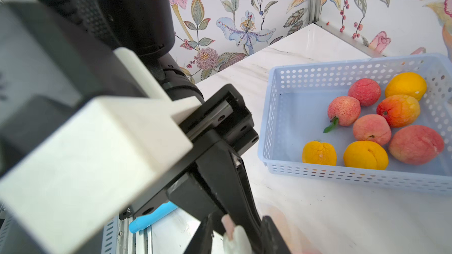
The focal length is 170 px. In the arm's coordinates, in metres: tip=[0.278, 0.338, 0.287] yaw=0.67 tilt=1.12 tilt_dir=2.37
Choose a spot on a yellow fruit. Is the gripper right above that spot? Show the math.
Yellow fruit: at (365, 155)
Spot straight below the gripper: (236, 227)
Offset right in the picture ≈ 0.180 m
Offset up in the picture ≈ 0.132 m
Picture right, in the arm's axes = (cos(yaw), sin(yaw)) = (cos(0.67), sin(0.67)) = (0.784, 0.621)
Picture up, in the arm's axes = (-sin(yaw), cos(yaw)) = (-0.621, 0.784)
Move = offset right × picture right + offset up × picture up = 0.180 × (0.784, 0.621) + 0.132 × (-0.621, 0.784) = (0.059, 0.215) m
Goal = tip + move = (0.278, 0.338) + (0.059, 0.215) = (0.337, 0.553) m
Length of the move = √(0.059² + 0.215²) = 0.223 m
Lined up (within 0.02 m)? 0.223 ≥ 0.02, so no
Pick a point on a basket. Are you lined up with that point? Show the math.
Basket: at (304, 87)
Spot straight below the gripper: (236, 227)
Offset right in the picture ≈ 0.127 m
Offset up in the picture ≈ 0.345 m
Picture right, in the arm's axes = (cos(yaw), sin(yaw)) = (cos(0.67), sin(0.67)) = (0.784, 0.621)
Picture up, in the arm's axes = (-sin(yaw), cos(yaw)) = (-0.621, 0.784)
Move = offset right × picture right + offset up × picture up = 0.127 × (0.784, 0.621) + 0.345 × (-0.621, 0.784) = (-0.115, 0.349) m
Goal = tip + move = (0.278, 0.338) + (-0.115, 0.349) = (0.163, 0.687) m
Length of the move = √((-0.115)² + 0.349²) = 0.367 m
Lined up (within 0.02 m)? 0.367 ≥ 0.02, so no
